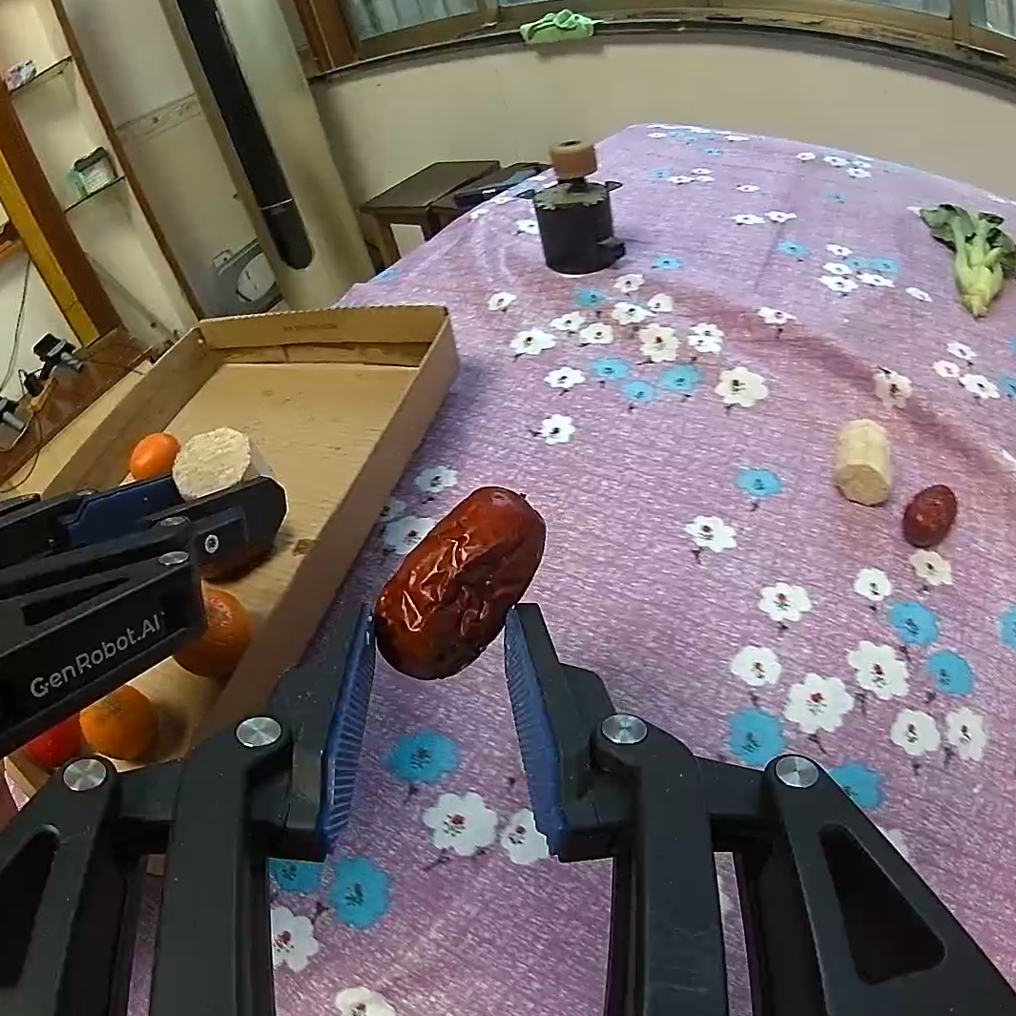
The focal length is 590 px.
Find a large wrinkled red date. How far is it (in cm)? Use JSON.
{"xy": [469, 570], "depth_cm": 11.8}
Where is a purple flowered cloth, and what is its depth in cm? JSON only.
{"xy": [459, 945], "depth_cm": 13.6}
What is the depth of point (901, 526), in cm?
19.2
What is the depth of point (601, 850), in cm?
6.7
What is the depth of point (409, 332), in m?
0.329
